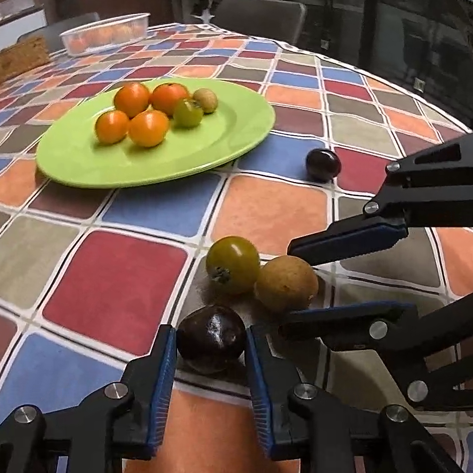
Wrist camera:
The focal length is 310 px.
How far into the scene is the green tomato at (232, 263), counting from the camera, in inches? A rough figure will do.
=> 5 in
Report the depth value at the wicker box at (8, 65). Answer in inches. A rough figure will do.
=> 24 in
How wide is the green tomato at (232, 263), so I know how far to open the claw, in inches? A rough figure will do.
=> 1 in
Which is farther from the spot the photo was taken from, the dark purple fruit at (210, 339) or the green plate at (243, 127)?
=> the green plate
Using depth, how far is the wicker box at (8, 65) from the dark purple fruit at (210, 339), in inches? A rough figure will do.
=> 37 in
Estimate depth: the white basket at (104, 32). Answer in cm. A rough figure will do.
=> 60 cm
